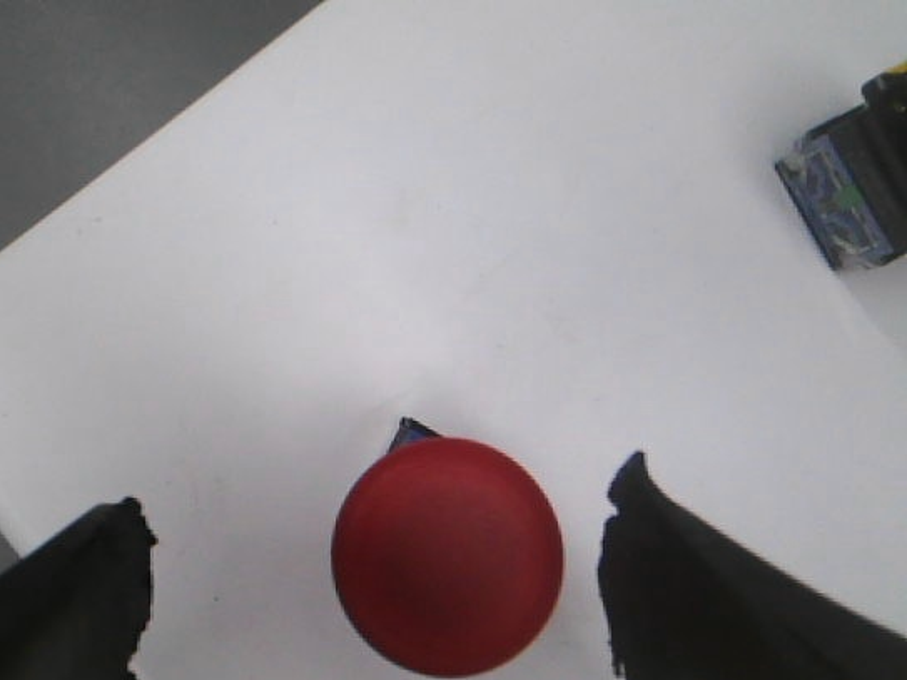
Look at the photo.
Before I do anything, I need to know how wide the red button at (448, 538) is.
3.8 cm

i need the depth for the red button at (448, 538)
13.3 cm

